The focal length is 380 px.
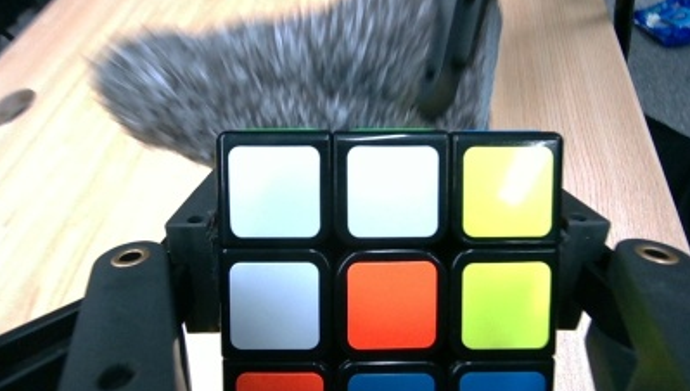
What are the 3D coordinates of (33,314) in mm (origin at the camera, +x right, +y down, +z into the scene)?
(-187, 71, 224)

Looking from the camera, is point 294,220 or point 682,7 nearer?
point 294,220

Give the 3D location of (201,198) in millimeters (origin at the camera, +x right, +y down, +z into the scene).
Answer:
(-32, 1, 85)

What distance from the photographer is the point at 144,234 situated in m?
0.240

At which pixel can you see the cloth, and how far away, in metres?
(305,80), 0.111 metres

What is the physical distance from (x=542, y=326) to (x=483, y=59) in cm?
8.1

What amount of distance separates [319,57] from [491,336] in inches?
3.34

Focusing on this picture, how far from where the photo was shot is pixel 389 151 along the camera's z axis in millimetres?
68

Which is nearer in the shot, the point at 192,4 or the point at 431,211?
the point at 431,211

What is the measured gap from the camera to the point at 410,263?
70mm

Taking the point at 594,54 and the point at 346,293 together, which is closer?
the point at 346,293

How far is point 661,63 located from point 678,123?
0.250 metres

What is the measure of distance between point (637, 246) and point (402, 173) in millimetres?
47

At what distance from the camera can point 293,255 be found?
7.1 centimetres

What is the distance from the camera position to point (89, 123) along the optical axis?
318 millimetres

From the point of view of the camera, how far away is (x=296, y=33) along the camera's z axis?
0.109 meters

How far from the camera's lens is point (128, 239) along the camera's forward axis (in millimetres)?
241

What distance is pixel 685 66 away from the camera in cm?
110.5

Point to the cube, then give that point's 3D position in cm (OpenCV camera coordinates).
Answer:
(391, 262), at (0.9, 1.2, 7.0)
